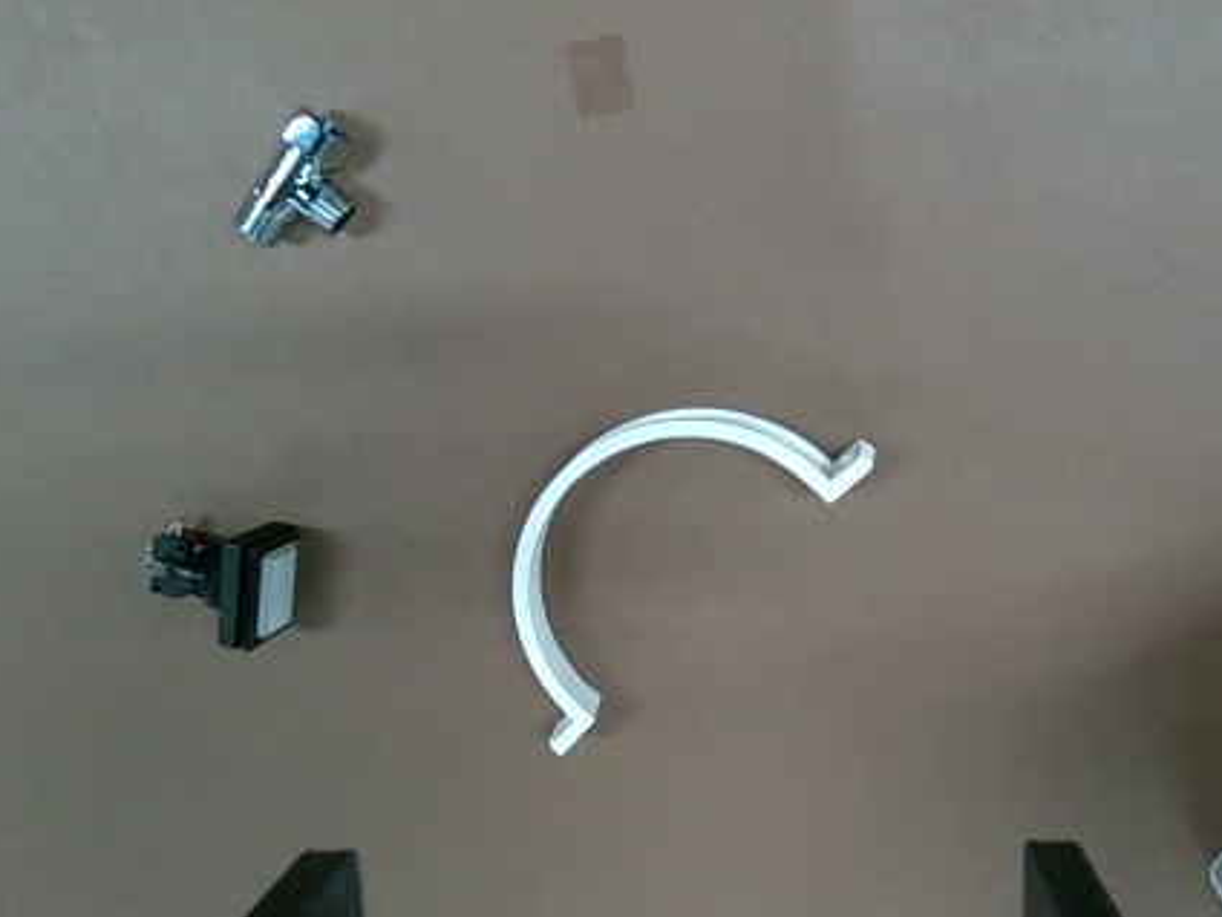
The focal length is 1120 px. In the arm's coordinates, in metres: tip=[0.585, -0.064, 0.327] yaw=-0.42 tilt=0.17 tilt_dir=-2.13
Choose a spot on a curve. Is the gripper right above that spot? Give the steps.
Curve: pixel (583, 465)
Spot straight below the gripper: (763, 390)
Error right in the image ≈ -0.078 m
Error up in the image ≈ -0.028 m
Image right, in the arm's axes = (cos(yaw), sin(yaw)) = (cos(-0.42), sin(-0.42)) = (0.913, -0.408)
Image up, in the arm's axes = (-sin(yaw), cos(yaw)) = (0.408, 0.913)
Move = error right × image right + error up × image up = -0.078 × (0.913, -0.408) + (-0.028) × (0.408, 0.913) = (-0.083, 0.006) m
New position = tip + move = (0.585, -0.064) + (-0.083, 0.006) = (0.502, -0.058) m
Distance to move = √((-0.083)² + 0.006²) = 0.083 m
Lined up (within 0.02 m)? 0.083 ≥ 0.02, so no
